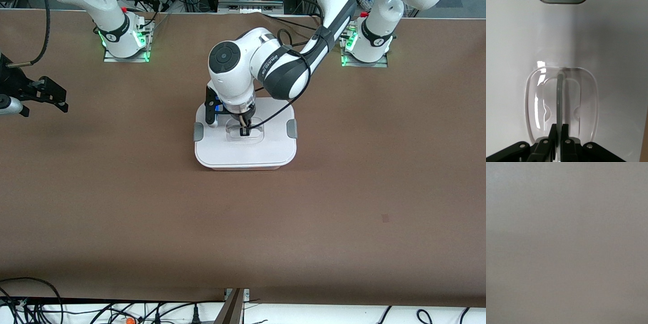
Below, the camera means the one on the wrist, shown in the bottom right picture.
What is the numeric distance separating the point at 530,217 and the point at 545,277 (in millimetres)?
129

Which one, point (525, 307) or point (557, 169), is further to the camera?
point (525, 307)

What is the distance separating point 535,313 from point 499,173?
1.002ft

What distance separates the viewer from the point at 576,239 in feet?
1.889

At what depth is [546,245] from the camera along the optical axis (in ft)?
1.911

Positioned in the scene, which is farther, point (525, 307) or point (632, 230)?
point (525, 307)

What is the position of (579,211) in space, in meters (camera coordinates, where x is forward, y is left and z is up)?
(0.569, -0.025, 0.065)

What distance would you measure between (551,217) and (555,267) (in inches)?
4.15

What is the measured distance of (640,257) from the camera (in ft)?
1.865

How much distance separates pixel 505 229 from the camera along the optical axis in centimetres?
58.6

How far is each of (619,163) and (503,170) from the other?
9.38 inches

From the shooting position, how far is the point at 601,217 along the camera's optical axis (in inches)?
22.29

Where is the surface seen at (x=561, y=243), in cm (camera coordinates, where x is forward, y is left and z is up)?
(57.9, 1.1, -0.1)

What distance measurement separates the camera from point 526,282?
23.42 inches

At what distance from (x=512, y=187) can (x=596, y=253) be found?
0.222 meters

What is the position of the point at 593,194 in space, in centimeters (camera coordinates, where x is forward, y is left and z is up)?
(56.3, -5.4, 9.9)

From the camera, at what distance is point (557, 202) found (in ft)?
1.871

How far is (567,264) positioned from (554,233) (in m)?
0.070

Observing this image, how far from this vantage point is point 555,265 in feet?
1.920

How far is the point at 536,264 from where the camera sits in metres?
0.589
